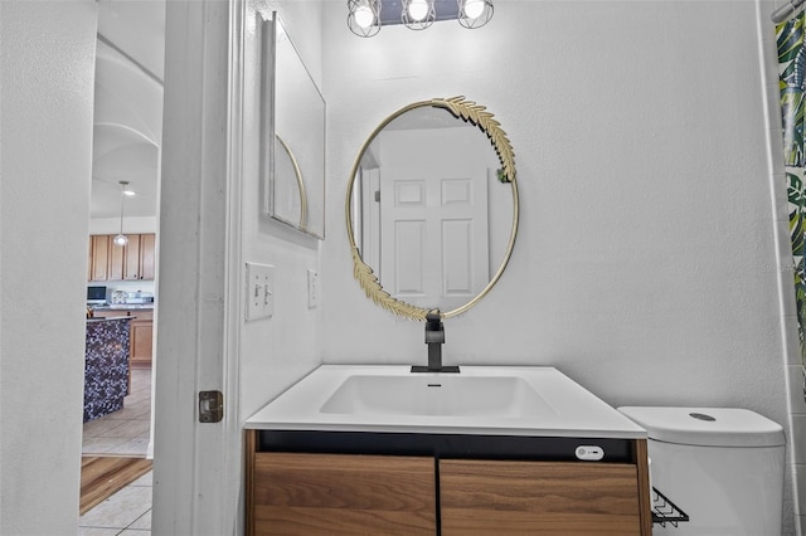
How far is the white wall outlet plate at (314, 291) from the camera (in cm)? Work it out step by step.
Opposite edges: (313, 269), (313, 309)
Physical size ≈ 13.6 cm
Size in the image = 309 − 269 = 40 px
Focal length ≈ 390 px
Distance = focal length × physical size / size in the image = 390 × 13.6 / 40 = 132.6 cm
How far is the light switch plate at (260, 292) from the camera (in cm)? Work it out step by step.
Opposite edges: (259, 263), (259, 320)
Physical size ≈ 13.0 cm
Size in the image = 320 − 263 = 57 px
Distance = focal length × physical size / size in the image = 390 × 13.0 / 57 = 88.9 cm
